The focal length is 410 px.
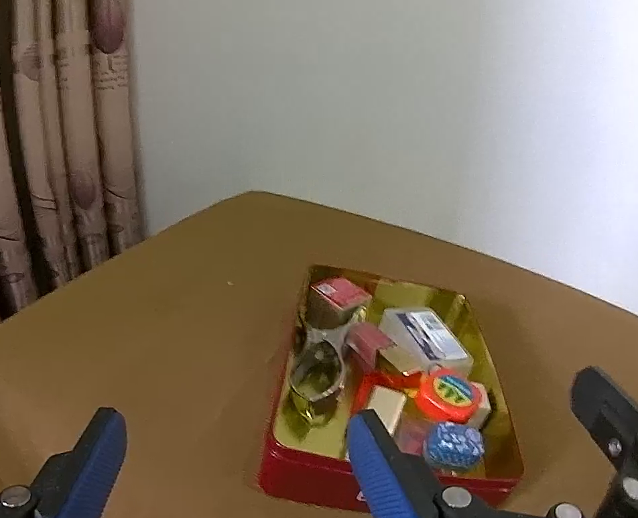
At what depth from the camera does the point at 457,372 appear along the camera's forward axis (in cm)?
33.5

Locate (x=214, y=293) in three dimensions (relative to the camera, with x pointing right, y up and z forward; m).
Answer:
(-0.115, -0.037, 0.443)

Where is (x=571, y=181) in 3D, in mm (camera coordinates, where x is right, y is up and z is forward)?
(402, 127, 553)

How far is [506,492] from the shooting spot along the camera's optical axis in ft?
0.719

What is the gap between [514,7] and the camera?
482 mm

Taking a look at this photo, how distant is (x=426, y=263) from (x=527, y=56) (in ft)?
1.171

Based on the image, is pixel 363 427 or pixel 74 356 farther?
pixel 74 356

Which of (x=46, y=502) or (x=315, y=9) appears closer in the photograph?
(x=46, y=502)

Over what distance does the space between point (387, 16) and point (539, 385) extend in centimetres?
54.5

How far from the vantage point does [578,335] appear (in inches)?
18.87

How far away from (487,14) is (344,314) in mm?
499

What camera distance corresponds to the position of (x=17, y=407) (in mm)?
264

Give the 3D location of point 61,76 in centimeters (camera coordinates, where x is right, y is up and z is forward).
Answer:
(-47.3, 37.2, 63.0)

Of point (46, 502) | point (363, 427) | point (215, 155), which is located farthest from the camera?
point (215, 155)

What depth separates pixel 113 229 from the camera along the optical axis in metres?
0.845

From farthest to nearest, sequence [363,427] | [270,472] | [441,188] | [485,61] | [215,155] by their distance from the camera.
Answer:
[215,155], [441,188], [485,61], [270,472], [363,427]

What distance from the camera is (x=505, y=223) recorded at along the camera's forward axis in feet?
2.044

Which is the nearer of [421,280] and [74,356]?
[74,356]

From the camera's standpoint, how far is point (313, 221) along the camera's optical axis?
663 millimetres

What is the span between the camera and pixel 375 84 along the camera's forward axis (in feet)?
2.017

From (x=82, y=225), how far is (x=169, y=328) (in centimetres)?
54.6

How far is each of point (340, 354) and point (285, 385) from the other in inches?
2.03

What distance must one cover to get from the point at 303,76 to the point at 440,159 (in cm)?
26.0
